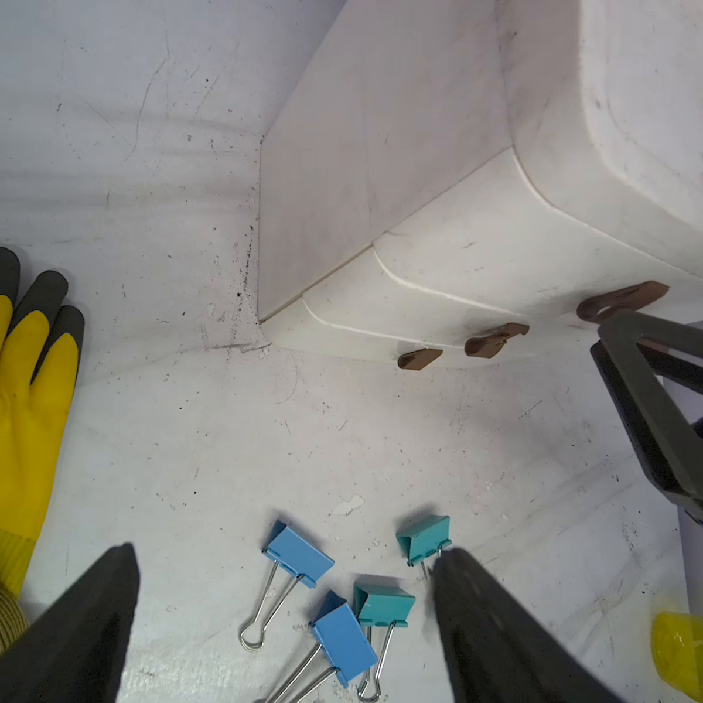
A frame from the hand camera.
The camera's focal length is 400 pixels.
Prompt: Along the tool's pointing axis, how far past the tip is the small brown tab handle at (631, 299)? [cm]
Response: ~13.7 cm

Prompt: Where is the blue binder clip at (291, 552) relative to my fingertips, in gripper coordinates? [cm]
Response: Left: 0.1 cm, then down: 17.7 cm, then forward: 13.8 cm

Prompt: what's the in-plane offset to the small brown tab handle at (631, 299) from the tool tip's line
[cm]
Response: Right: 18.1 cm, then up: 1.4 cm

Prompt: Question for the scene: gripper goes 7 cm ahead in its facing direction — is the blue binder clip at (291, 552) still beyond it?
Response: Yes

